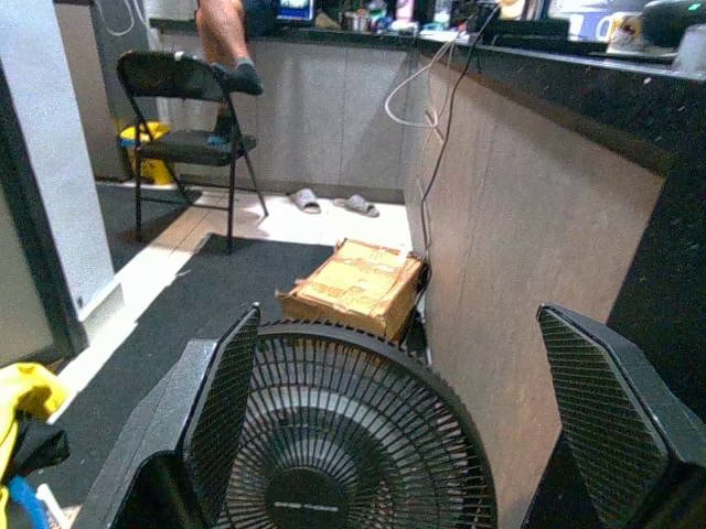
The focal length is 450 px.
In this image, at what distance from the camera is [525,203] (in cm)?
58.5

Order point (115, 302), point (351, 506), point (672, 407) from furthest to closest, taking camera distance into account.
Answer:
point (115, 302), point (351, 506), point (672, 407)

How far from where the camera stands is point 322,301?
1.160m

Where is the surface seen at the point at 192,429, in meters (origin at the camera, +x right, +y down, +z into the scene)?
(-0.025, 0.027, 0.070)

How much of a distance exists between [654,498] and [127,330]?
1447 mm

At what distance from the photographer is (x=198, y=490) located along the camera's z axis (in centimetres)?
7.1

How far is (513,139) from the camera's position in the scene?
2.126 ft

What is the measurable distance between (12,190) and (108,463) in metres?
1.178

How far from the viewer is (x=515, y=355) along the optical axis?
0.579m

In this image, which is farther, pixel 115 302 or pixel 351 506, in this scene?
pixel 115 302

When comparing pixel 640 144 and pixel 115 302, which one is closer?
pixel 640 144

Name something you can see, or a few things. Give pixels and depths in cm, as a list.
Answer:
- black floor fan [331, 441]: 39.9 cm

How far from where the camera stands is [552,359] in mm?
107

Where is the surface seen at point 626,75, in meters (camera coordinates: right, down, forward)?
(0.210, -0.143, 0.344)

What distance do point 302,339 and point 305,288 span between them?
32.76 inches

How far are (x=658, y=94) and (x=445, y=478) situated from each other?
34.1cm

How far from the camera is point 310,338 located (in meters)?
0.379

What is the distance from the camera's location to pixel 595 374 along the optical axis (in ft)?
0.284
